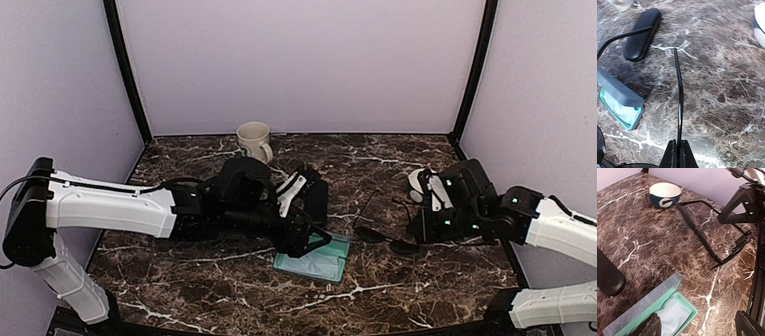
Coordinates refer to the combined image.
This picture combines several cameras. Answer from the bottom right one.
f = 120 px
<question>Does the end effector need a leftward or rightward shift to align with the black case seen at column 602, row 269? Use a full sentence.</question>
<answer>With the gripper as reference, the black case seen at column 602, row 269 sits to the left.</answer>
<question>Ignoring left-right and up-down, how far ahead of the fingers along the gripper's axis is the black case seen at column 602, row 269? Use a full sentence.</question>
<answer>The forward offset of the black case seen at column 602, row 269 from the gripper's fingertips along the gripper's axis is 10.9 centimeters.</answer>
